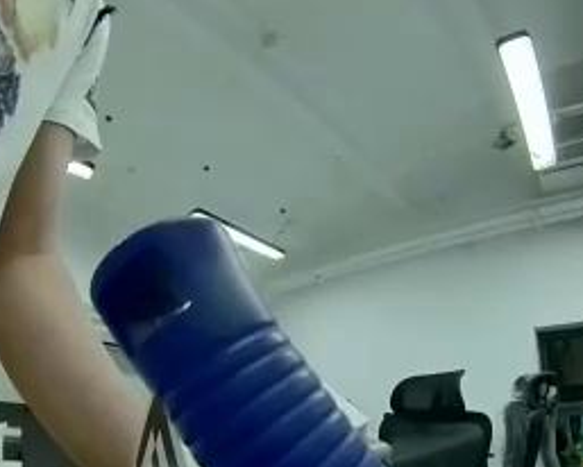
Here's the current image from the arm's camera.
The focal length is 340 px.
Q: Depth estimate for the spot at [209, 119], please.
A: approximately 337.6 centimeters
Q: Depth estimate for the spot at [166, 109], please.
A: approximately 330.4 centimeters
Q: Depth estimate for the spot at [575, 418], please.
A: approximately 232.7 centimeters
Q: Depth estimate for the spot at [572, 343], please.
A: approximately 261.6 centimeters
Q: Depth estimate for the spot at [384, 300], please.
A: approximately 435.1 centimeters
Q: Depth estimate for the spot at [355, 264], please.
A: approximately 478.3 centimeters
